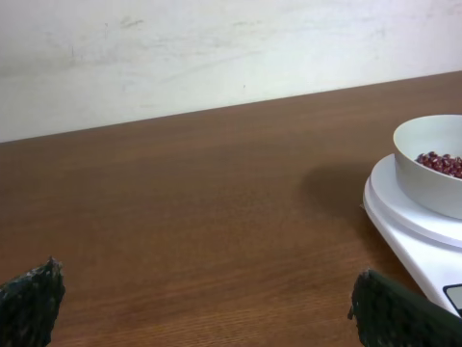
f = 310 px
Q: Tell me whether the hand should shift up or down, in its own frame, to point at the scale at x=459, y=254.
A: Down
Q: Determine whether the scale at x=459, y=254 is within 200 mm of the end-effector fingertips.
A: No
